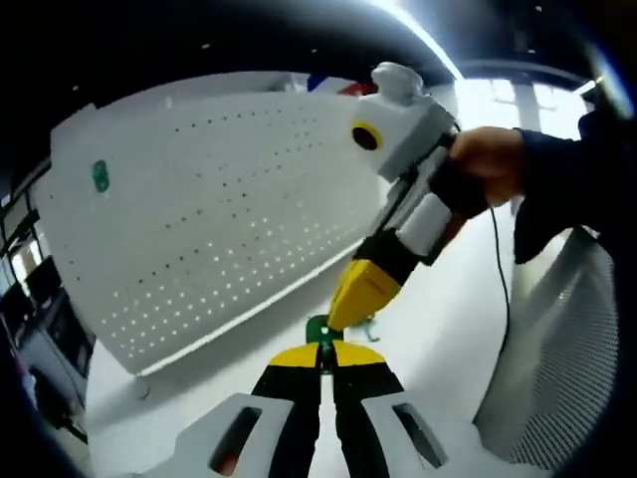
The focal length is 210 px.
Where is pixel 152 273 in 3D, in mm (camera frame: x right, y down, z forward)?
(-244, 43, 231)

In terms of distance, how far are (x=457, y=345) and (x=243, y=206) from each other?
0.373 metres

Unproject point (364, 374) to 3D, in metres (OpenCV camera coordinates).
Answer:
(0.017, 0.051, 0.070)

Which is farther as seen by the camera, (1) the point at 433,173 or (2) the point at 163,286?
(2) the point at 163,286

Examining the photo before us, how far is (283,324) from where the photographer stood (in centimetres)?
32.7

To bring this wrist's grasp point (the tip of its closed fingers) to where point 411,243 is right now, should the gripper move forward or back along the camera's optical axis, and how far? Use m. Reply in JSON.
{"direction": "back", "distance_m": 0.022}

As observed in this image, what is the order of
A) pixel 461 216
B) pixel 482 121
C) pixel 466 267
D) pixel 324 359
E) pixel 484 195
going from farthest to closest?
pixel 482 121, pixel 466 267, pixel 461 216, pixel 484 195, pixel 324 359

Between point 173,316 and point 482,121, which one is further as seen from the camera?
point 482,121

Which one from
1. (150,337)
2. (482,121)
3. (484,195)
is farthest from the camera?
(482,121)

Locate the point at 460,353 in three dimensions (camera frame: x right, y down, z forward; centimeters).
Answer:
(17.7, 14.0, 20.1)

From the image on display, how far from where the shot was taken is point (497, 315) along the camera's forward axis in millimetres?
225

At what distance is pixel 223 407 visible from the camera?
45 mm

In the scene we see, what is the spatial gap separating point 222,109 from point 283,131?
0.117 m

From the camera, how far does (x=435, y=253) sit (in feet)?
0.393

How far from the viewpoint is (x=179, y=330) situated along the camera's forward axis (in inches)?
10.55

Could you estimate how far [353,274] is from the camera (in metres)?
0.116

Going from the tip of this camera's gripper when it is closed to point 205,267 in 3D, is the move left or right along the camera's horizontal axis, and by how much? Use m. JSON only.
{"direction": "left", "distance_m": 0.176}

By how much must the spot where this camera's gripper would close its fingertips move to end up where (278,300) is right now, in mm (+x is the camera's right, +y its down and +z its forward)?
(-81, 57, 264)

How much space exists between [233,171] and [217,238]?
10.5 centimetres

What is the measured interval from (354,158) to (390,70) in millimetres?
364

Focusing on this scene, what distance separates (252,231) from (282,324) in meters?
0.160

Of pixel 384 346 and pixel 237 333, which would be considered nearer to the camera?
pixel 384 346

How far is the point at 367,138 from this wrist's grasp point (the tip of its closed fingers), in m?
0.134

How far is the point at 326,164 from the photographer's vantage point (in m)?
0.411

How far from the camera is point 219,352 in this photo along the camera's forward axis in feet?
0.925

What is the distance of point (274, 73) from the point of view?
95.51 inches

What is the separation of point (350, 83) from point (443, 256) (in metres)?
4.625
